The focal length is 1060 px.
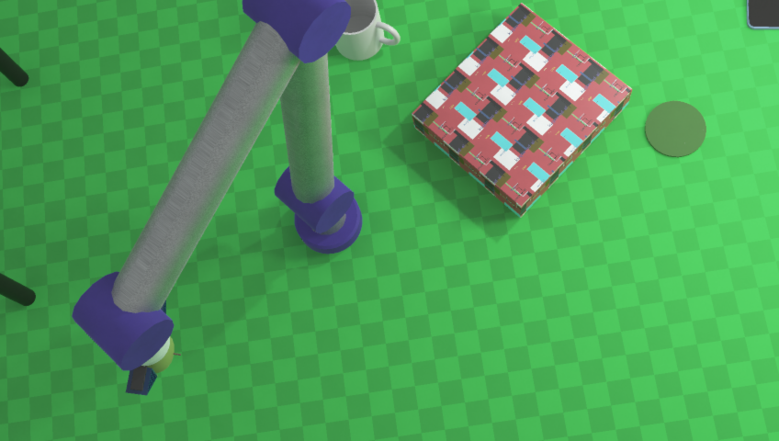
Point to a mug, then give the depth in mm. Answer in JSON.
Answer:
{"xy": [366, 38], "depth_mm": 1672}

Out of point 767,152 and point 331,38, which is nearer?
point 331,38

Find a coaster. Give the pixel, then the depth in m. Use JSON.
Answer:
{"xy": [675, 129], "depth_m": 1.641}

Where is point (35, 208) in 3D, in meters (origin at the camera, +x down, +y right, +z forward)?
(-0.020, -0.573, 1.721)

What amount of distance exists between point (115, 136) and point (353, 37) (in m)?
0.428

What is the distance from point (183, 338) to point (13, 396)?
0.276 meters

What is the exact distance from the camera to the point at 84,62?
1.789 metres

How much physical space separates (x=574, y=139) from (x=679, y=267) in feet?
0.808

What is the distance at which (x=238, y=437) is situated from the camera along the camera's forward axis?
5.180ft

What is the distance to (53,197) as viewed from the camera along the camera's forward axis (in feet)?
5.653

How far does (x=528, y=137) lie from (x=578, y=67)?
0.448ft

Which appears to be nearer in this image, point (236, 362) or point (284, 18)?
point (284, 18)

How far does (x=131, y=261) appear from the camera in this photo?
3.877 feet

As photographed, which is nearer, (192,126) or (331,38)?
(331,38)

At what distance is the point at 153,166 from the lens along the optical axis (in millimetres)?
1720

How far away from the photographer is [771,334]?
1.540 metres

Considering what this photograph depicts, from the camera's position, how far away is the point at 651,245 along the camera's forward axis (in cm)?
159.6

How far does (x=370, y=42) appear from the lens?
169.2 cm

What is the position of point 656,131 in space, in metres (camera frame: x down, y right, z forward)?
(-0.137, 0.412, 1.643)
